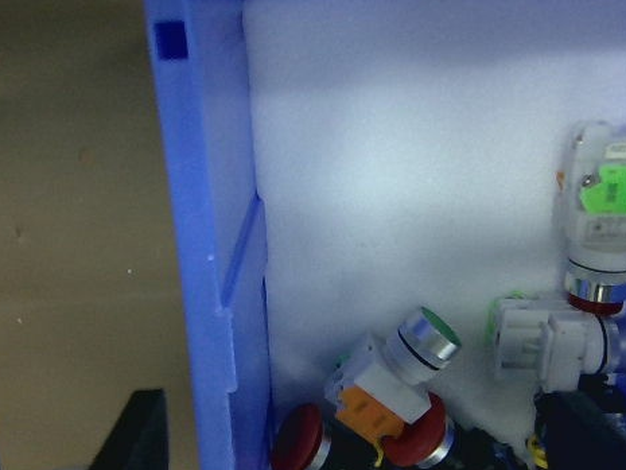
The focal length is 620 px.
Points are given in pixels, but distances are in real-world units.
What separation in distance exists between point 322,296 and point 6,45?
0.636ft

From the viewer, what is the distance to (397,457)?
0.954 ft

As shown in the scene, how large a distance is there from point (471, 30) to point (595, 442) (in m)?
0.201

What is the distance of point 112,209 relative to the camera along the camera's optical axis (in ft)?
1.017

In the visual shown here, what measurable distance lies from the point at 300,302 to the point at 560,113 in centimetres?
15.1

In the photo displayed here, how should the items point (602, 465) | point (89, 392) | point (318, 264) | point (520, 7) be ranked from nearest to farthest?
point (602, 465) < point (520, 7) < point (318, 264) < point (89, 392)

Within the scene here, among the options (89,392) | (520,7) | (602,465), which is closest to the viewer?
(602,465)

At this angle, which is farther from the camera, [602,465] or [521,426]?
[521,426]

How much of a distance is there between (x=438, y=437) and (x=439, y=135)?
137 millimetres

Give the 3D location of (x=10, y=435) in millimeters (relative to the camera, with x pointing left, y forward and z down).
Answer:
(171, 352, 113)

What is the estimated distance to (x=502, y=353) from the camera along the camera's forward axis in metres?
0.306

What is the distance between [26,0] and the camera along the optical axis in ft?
0.899

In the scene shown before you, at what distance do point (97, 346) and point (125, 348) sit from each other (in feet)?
0.051

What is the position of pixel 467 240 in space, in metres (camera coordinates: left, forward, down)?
(-0.075, 0.304, 0.002)

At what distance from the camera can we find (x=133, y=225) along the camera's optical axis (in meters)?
0.313

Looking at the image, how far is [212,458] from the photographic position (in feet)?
0.707

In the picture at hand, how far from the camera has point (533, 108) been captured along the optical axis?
0.930ft

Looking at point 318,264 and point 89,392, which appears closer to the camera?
point 318,264

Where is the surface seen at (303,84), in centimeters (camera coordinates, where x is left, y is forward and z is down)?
(0.4, 28.1, -6.9)

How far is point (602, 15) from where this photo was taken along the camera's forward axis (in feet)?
0.882

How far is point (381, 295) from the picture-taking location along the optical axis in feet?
1.029

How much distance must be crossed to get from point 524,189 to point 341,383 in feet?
0.413

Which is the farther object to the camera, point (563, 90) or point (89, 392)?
point (89, 392)
